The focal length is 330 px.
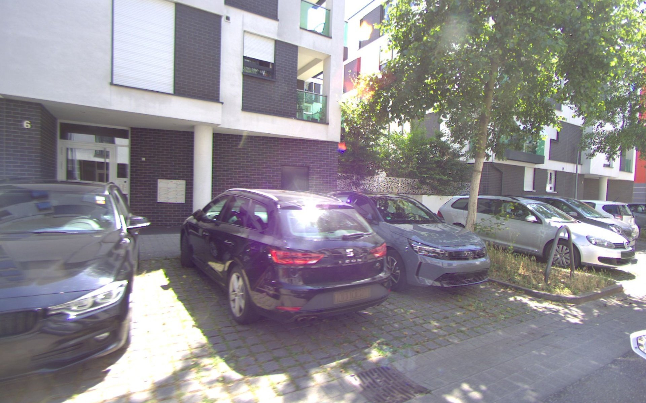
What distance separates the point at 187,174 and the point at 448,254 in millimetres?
8738

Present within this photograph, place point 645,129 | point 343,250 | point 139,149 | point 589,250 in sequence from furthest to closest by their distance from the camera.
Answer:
point 645,129 → point 139,149 → point 589,250 → point 343,250

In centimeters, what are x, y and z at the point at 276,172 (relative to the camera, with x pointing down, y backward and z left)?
(-103, -1130, 167)

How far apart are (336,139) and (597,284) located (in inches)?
325

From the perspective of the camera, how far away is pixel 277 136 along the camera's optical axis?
1124 cm

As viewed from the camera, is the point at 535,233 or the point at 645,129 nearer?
the point at 535,233

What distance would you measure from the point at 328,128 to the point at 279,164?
6.87 ft

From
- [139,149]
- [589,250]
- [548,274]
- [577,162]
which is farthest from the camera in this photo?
[577,162]

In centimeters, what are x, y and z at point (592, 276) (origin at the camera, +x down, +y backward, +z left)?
(126, -596, -481)

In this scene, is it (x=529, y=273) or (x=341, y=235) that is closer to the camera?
(x=341, y=235)

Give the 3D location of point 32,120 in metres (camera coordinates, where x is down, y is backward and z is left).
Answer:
(-1.84, -7.55, 6.69)

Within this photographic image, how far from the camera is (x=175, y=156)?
34.7 feet

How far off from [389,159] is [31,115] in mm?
12500

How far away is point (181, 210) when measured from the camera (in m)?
10.8

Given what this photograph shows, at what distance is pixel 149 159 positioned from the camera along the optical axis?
412 inches

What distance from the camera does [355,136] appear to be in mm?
12409

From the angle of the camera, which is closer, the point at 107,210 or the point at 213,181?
the point at 107,210

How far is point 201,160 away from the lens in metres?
9.57

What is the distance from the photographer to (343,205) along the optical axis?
13.1ft

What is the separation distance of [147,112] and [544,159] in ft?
66.6

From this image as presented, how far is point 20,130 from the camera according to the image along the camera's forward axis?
7.44m

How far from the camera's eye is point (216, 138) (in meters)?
10.8

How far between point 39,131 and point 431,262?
30.5ft
